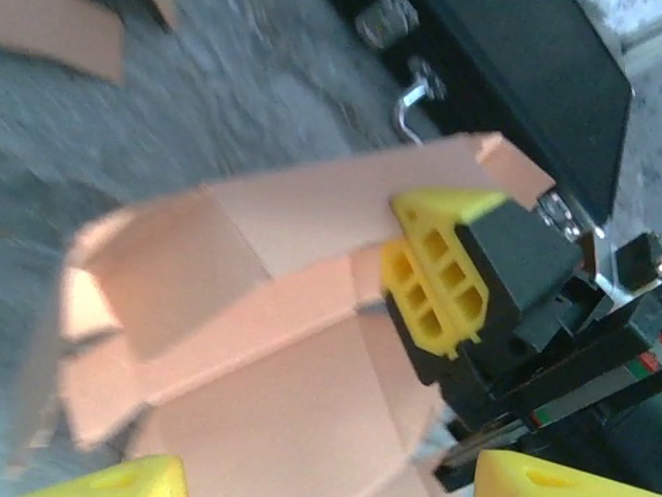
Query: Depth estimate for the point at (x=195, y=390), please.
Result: 26.4 cm
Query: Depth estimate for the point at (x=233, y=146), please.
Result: 31.5 cm
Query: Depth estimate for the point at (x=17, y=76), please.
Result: 24.9 cm
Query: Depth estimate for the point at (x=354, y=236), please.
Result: 18.7 cm
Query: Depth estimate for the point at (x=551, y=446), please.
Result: 17.3 cm
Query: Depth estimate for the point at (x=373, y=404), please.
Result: 32.3 cm
